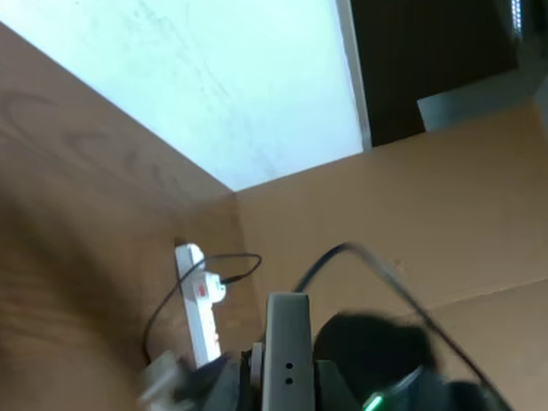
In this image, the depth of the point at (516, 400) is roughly 942 mm.
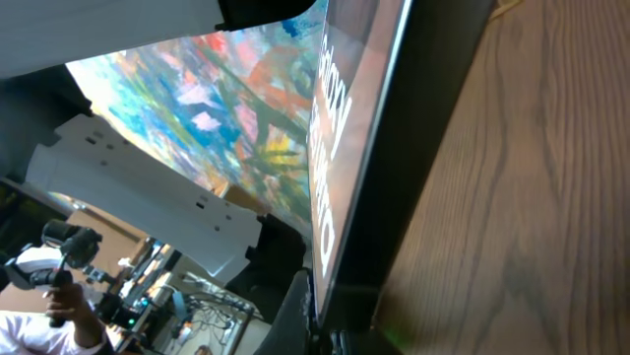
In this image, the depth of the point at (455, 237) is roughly 352 mm.
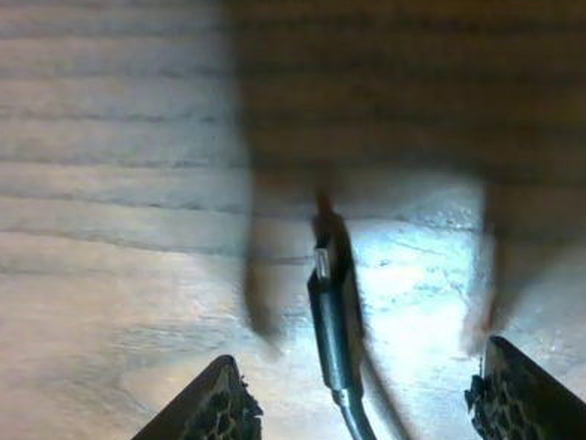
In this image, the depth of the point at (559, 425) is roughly 65 mm.
